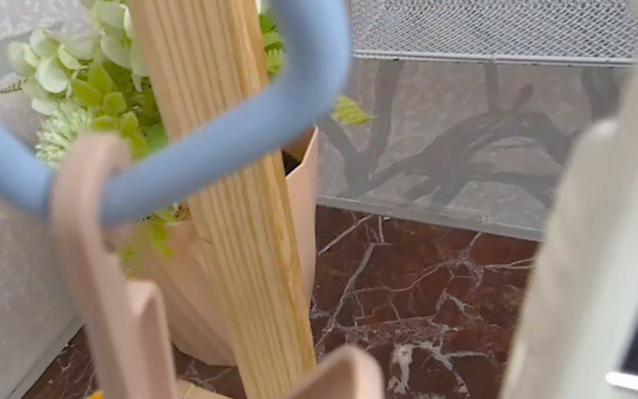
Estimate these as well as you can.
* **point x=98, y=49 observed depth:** 0.310 m
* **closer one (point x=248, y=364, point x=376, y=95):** point x=248, y=364
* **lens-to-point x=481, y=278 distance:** 0.564 m
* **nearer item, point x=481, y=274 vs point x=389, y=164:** point x=481, y=274
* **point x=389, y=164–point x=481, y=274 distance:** 0.190 m
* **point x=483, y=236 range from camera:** 0.608 m
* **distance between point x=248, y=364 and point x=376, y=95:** 0.412 m
